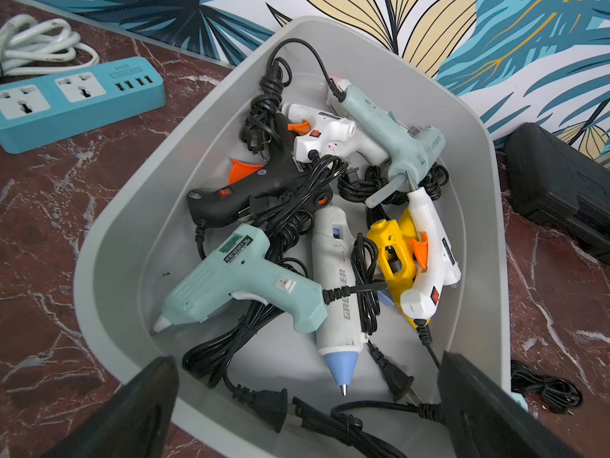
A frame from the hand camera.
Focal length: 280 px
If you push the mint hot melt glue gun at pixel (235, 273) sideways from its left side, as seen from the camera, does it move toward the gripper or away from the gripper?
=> toward the gripper
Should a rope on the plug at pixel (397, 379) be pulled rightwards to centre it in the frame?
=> no
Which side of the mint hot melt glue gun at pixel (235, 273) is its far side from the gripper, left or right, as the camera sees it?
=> left
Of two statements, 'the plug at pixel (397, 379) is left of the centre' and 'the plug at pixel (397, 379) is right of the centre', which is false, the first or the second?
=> the first
